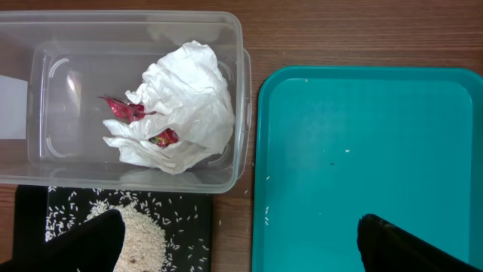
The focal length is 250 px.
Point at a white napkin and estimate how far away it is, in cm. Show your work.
Location: (182, 91)
Edge pixels: (119, 150), (226, 83)
Size in pixels = √((226 - 119)² + (150 - 83)²) = 126 px
Real size ≈ 16.0 cm
Depth = focal length × real size / size in pixels = 250 × 16.0 / 126 = 31.7 cm
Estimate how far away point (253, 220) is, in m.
0.34
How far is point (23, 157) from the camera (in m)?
0.34
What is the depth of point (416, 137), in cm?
32.9
